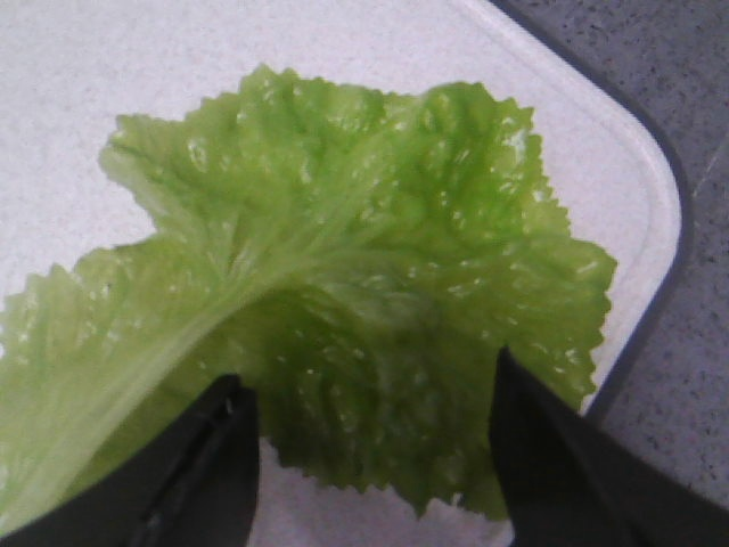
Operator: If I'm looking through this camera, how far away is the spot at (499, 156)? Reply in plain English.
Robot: About 6.0 inches.
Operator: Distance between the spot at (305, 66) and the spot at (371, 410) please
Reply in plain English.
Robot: That's roughly 3.9 inches.
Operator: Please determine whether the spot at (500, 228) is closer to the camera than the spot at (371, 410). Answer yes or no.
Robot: No
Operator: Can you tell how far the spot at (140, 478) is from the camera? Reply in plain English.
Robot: Roughly 3.0 inches from the viewpoint.
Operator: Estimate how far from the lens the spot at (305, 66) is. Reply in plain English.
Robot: Looks like 6.4 inches.
